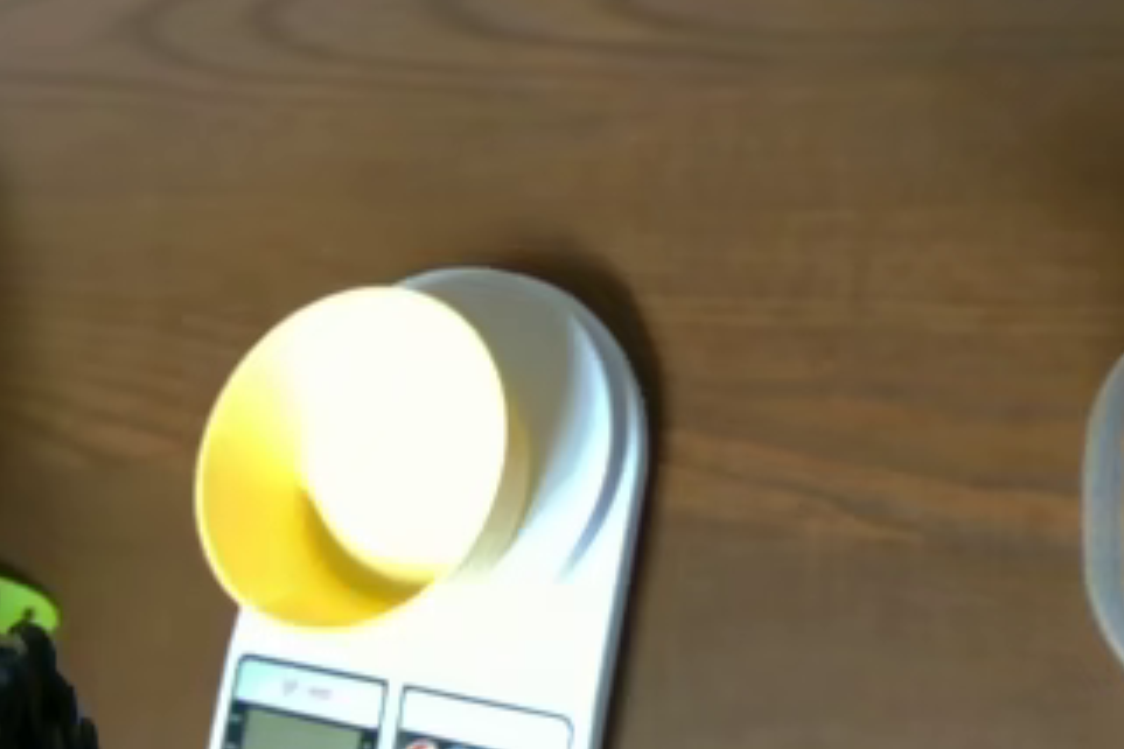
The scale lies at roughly 405 millimetres from the camera.
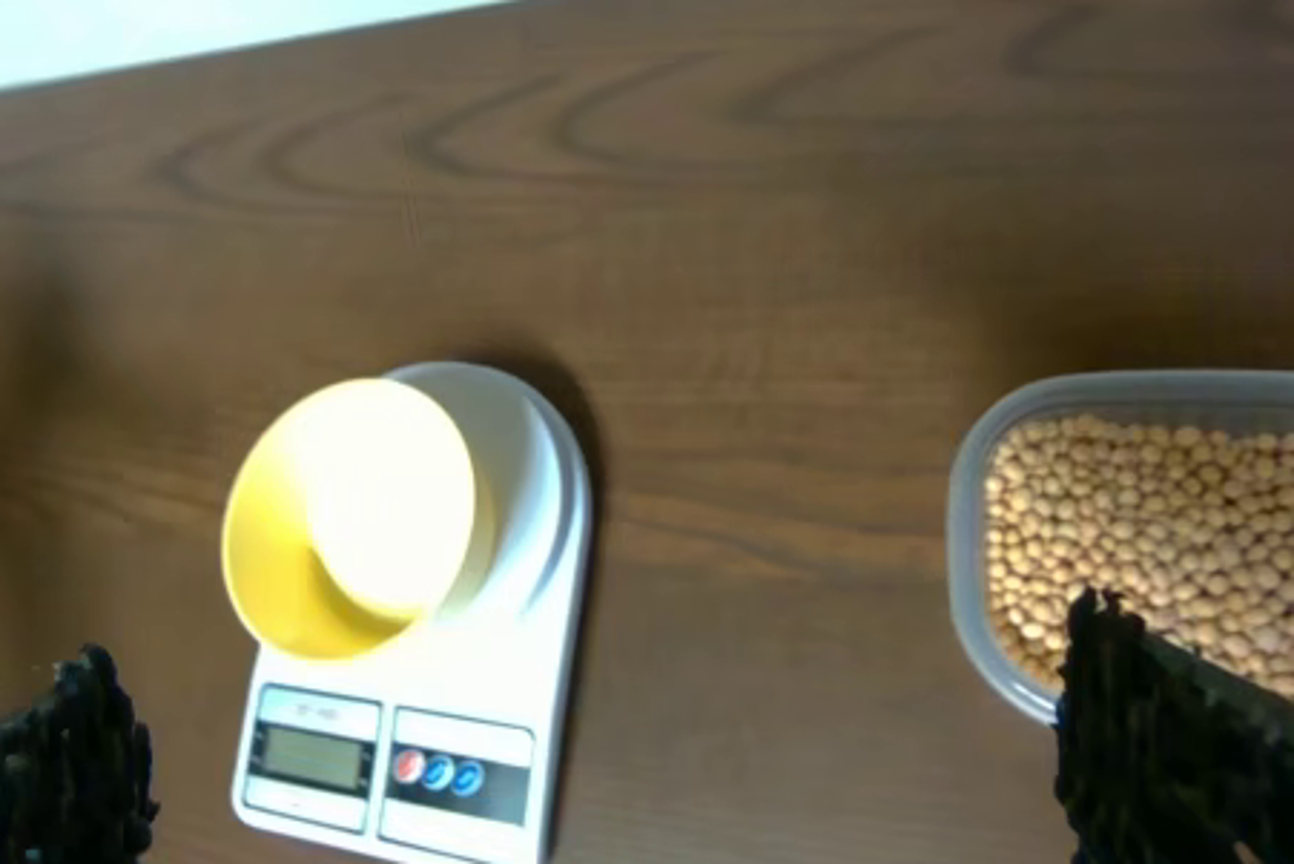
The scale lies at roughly 404 millimetres from the camera.
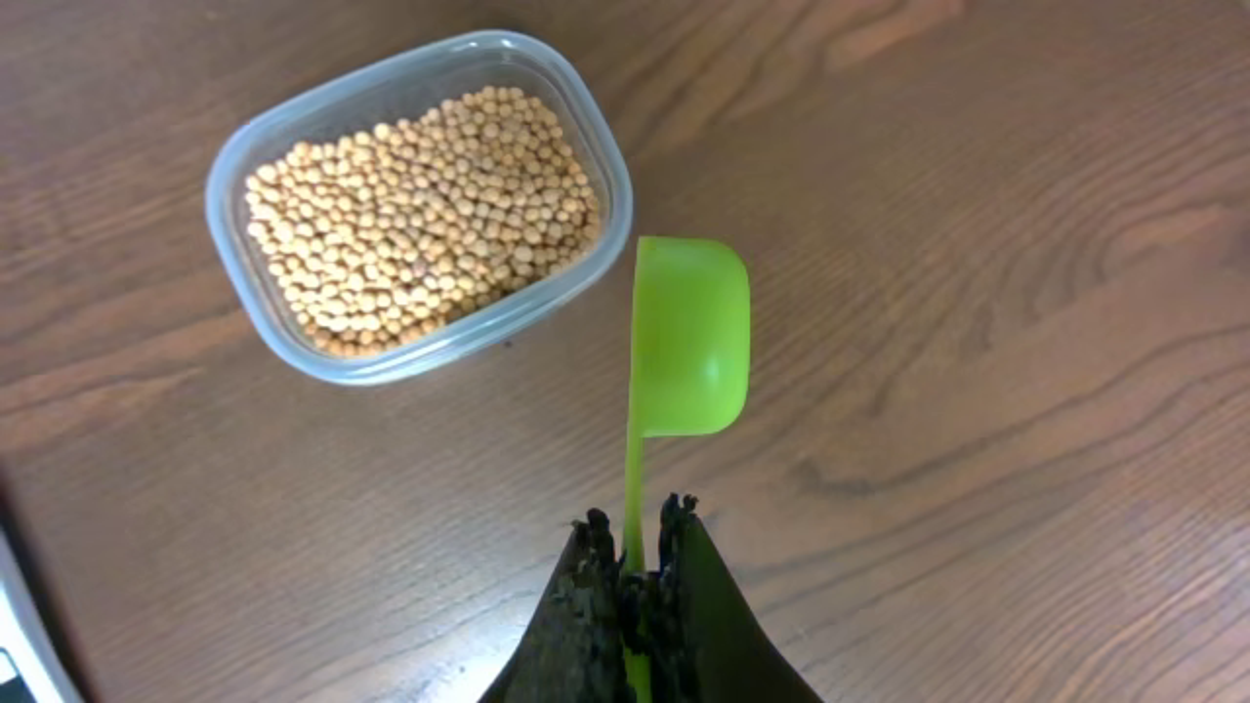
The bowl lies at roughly 264 millimetres from the camera.
